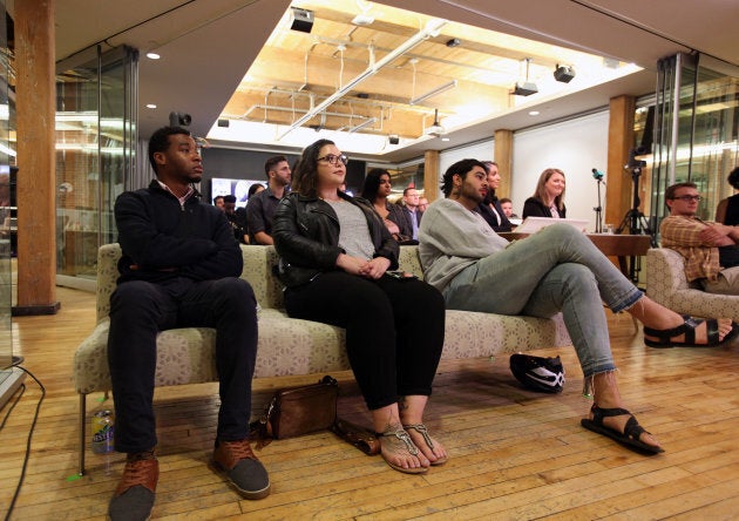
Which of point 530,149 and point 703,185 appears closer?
point 703,185

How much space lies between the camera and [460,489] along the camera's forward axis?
4.71 feet

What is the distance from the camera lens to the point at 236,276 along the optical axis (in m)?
1.88

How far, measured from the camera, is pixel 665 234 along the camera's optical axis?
11.2 feet

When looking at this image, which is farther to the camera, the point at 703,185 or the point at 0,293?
the point at 703,185

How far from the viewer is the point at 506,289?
6.61 ft

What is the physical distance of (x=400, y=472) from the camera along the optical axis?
60.2 inches

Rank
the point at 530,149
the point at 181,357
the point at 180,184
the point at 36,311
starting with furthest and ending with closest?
the point at 530,149 > the point at 36,311 > the point at 180,184 > the point at 181,357

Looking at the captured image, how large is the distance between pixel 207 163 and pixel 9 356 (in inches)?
407

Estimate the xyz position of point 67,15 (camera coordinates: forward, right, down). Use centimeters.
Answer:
(476, -276, -223)

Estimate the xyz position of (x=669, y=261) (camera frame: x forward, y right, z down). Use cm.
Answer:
(330, 189, 0)

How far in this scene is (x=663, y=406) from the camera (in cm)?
215

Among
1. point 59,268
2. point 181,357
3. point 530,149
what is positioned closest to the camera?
point 181,357

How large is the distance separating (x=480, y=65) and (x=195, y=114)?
4.70 m

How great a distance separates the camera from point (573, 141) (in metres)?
8.52

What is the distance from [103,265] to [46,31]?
3.44m

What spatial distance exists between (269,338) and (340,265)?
1.24 ft

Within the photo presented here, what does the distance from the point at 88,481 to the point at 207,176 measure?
11297 mm

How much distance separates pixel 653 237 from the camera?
5664 millimetres

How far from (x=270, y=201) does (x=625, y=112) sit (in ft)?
18.9

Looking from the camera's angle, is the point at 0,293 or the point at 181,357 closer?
the point at 181,357

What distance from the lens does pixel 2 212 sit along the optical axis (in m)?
2.24

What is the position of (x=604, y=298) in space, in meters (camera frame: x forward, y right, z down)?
(1.96, 0.88, 0.14)
